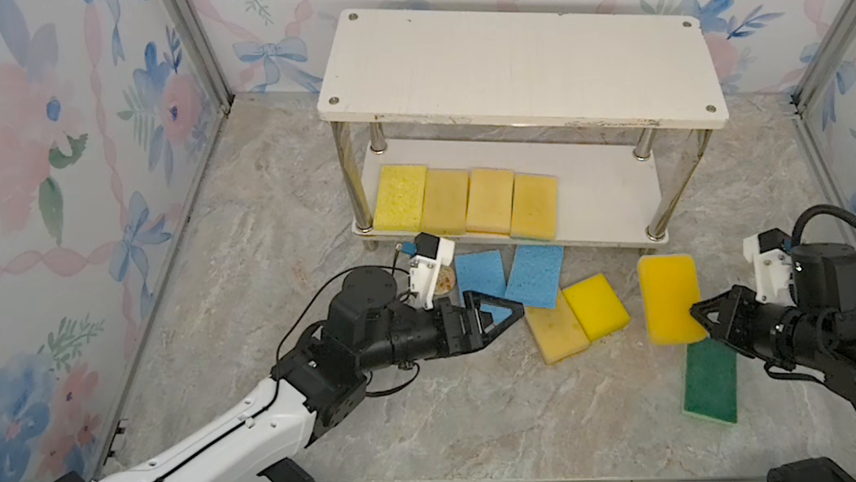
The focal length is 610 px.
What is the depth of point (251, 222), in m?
1.043
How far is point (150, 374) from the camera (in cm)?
88.0
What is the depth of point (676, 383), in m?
0.876
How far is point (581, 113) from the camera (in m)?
0.734
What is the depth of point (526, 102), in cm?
74.5
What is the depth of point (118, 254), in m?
0.914
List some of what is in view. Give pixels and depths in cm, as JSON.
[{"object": "bright yellow foam sponge", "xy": [594, 302], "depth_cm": 93.3}, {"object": "pale yellow sponge under stack", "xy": [559, 334], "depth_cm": 90.1}, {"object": "bright yellow cellulose sponge", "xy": [401, 194], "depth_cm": 98.6}]
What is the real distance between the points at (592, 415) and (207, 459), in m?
0.529
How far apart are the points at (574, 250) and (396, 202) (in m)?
0.303
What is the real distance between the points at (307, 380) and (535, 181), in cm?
51.5
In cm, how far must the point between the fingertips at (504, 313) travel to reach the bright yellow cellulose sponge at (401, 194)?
30.8
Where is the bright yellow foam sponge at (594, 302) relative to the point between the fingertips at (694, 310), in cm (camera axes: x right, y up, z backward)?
-9.5, -2.8, -16.5
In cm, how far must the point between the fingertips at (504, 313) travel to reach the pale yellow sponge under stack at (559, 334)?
18.1
